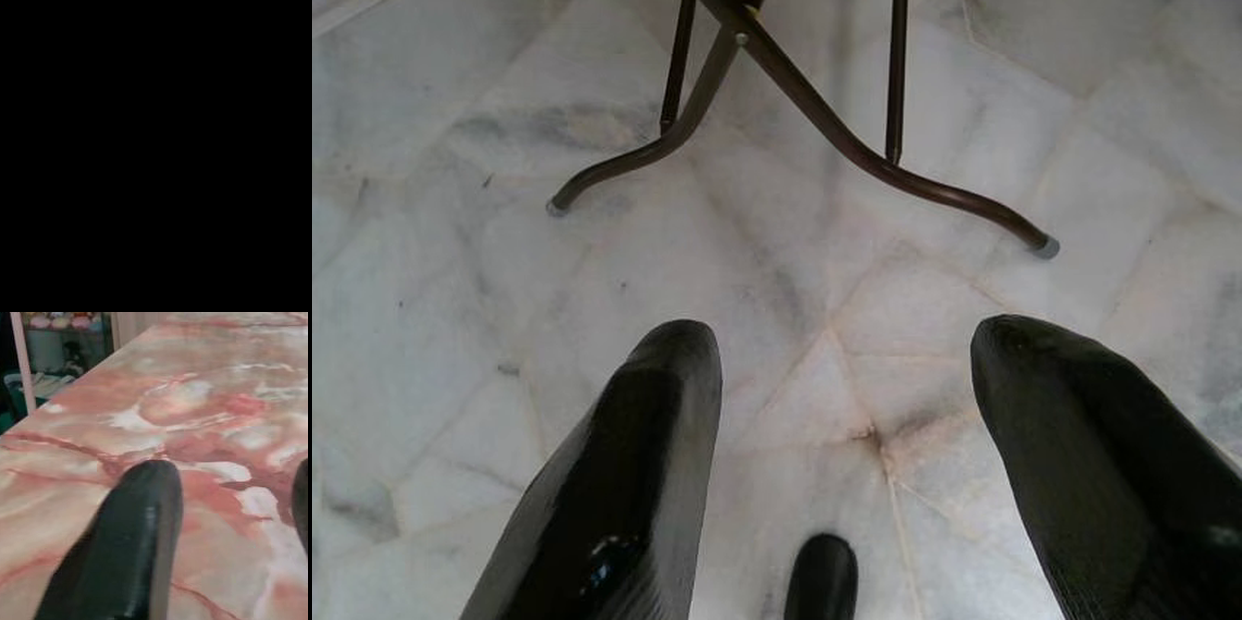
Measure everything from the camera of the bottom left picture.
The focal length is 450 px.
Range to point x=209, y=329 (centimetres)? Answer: 56.1 centimetres
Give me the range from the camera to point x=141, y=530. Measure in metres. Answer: 0.070 metres
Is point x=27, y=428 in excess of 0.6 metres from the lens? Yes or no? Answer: no
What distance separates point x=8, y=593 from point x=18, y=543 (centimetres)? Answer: 3.2 centimetres
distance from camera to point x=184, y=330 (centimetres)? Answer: 55.4 centimetres
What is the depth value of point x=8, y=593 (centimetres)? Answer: 19.3 centimetres
